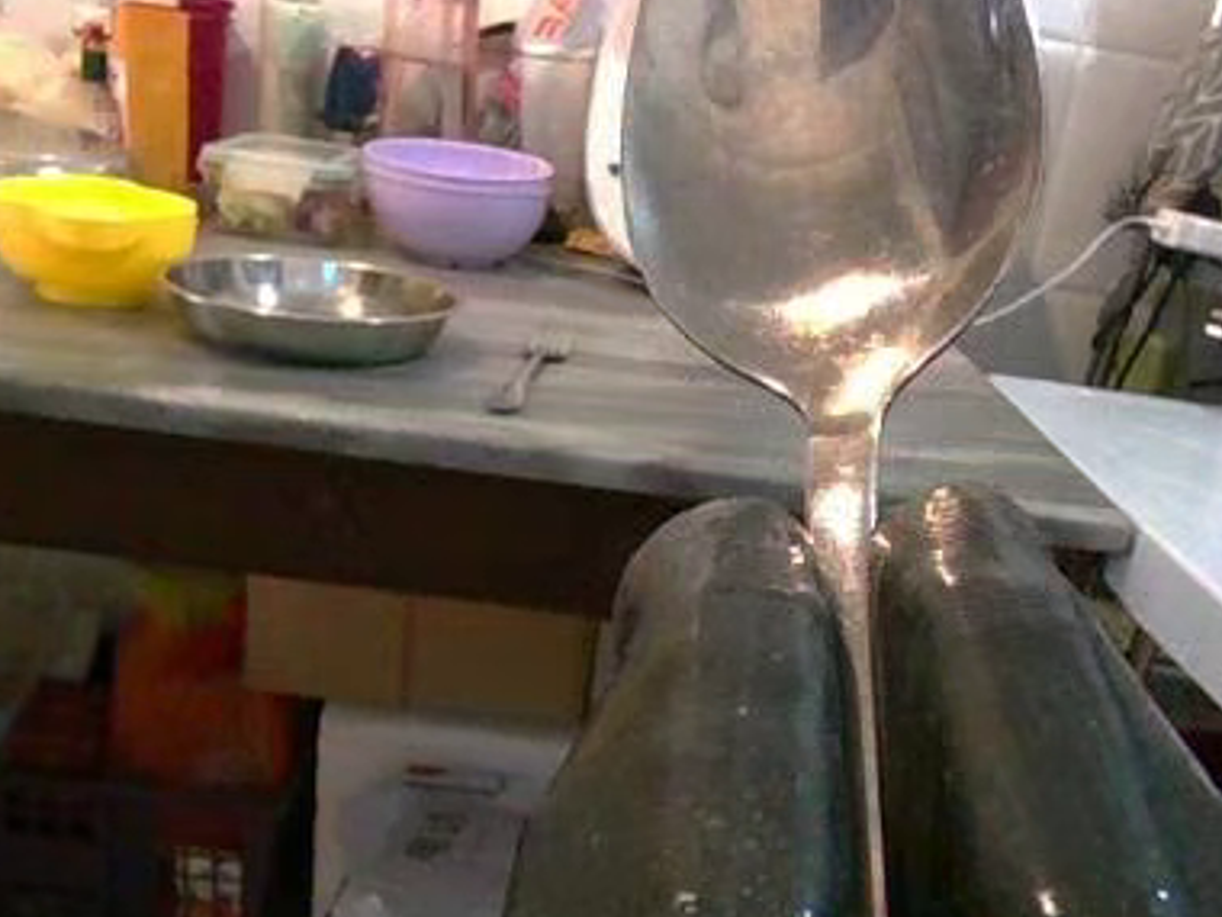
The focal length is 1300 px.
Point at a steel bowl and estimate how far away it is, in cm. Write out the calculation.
Location: (281, 316)
Edges: (176, 297), (441, 322)
Apparent span = sqrt((441 - 176)**2 + (322 - 297)**2) = 266 px
Real span ~ 12.8 cm
Depth = focal length * real span / apparent span = 1300 * 12.8 / 266 = 62.6 cm
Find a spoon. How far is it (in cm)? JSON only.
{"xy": [834, 104], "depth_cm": 11.3}
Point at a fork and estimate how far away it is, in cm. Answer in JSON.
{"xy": [548, 349], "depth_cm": 74.9}
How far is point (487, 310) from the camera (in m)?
0.836
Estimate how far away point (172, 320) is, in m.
0.694
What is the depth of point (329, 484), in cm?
60.9
